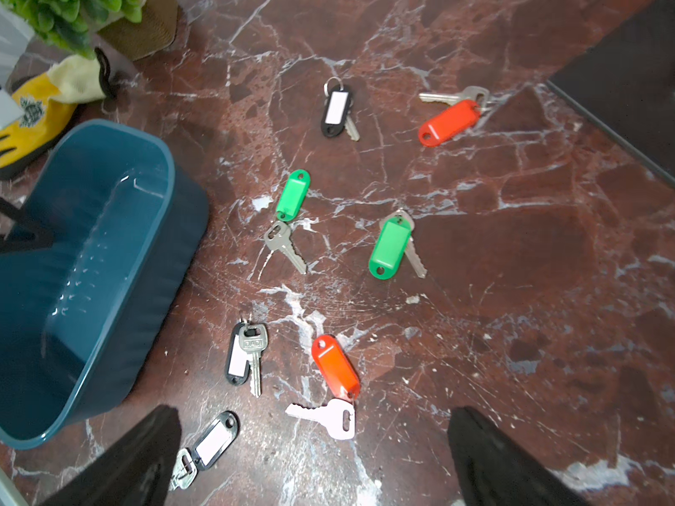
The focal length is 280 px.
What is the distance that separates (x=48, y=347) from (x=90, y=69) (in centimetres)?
32.4

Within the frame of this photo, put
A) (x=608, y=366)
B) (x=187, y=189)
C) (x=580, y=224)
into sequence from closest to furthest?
(x=608, y=366)
(x=580, y=224)
(x=187, y=189)

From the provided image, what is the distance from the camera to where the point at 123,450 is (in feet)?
0.219

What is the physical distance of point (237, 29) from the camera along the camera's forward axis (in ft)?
1.071

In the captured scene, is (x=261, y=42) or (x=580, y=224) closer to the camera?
(x=580, y=224)

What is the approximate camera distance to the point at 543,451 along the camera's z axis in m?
0.184

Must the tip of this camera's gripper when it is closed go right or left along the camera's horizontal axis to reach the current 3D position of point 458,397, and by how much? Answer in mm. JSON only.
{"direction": "right", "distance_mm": 89}

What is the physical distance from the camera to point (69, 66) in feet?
1.119

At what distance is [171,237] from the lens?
0.222 metres

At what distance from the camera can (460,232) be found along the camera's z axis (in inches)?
8.81

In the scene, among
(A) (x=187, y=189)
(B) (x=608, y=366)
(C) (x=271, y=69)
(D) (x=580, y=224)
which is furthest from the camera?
(C) (x=271, y=69)

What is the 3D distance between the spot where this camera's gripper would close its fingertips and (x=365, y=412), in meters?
0.129

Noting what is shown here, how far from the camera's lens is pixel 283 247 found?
0.249 m

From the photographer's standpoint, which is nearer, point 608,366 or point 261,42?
point 608,366

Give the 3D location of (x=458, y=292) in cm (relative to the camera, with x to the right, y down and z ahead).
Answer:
(8.6, 2.7, 21.4)

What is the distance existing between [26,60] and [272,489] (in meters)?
0.684

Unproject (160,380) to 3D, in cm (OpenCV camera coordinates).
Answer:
(-16.2, 10.9, 24.4)

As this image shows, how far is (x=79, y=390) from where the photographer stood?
0.184 meters

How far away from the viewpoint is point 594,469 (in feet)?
0.584

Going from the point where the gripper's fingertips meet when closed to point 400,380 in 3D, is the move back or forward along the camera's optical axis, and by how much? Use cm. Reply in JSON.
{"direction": "forward", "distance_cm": 11.4}

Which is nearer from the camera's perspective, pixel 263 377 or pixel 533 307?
pixel 533 307

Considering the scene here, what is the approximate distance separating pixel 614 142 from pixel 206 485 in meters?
0.384

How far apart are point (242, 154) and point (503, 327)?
26.5 centimetres

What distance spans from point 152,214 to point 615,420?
0.396 meters

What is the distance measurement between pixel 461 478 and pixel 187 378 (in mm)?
231

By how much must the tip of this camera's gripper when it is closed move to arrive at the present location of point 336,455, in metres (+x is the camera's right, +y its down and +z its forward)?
(0.006, 0.085, 0.110)

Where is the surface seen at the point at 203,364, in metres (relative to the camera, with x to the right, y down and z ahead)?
(-0.119, 0.092, 0.240)
